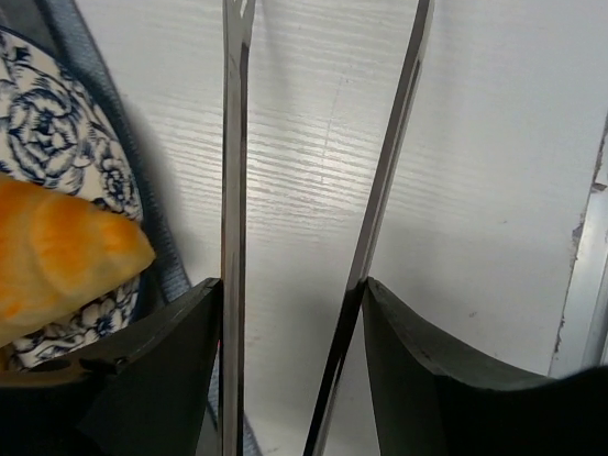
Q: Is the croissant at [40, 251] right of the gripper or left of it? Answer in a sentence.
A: Relative to the end effector, the croissant at [40, 251] falls on the left.
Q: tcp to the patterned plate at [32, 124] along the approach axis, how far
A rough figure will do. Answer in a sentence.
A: To be level with the patterned plate at [32, 124], the gripper must still advance 10 cm.
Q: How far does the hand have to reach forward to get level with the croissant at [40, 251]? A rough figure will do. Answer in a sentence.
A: The croissant at [40, 251] lies ahead of the gripper tips, along the gripper axis, by 2 cm.
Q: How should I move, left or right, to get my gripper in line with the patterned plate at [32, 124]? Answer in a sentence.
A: For alignment with the patterned plate at [32, 124], the direction of travel is left.
